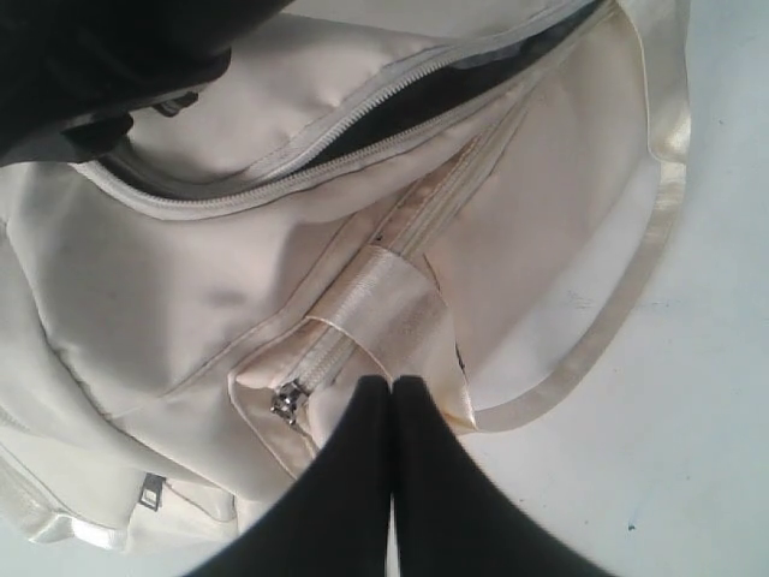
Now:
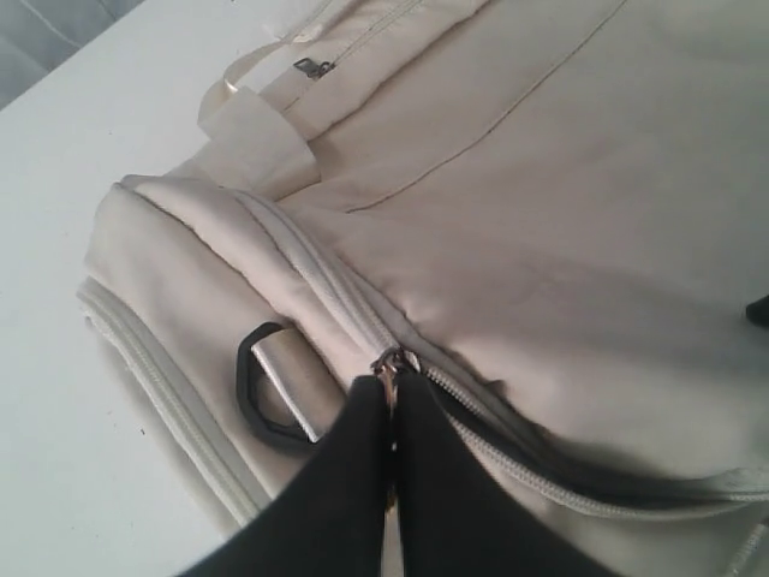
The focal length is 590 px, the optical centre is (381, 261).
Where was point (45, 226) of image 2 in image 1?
out of view
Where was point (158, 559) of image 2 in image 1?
out of view
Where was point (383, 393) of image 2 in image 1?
on the gripper
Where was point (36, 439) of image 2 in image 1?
out of view
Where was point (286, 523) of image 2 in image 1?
on the gripper
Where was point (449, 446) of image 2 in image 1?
on the gripper
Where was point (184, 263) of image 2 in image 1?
out of view
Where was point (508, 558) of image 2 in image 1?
on the gripper
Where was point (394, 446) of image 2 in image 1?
on the gripper
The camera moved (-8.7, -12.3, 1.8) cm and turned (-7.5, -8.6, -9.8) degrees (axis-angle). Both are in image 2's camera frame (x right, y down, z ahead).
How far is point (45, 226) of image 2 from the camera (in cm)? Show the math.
Match in image 1: out of view, so can't triangulate
Depth ≈ 41.3 cm
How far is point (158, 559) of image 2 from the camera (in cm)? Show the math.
Match in image 1: out of view, so can't triangulate
Depth ≈ 32.7 cm
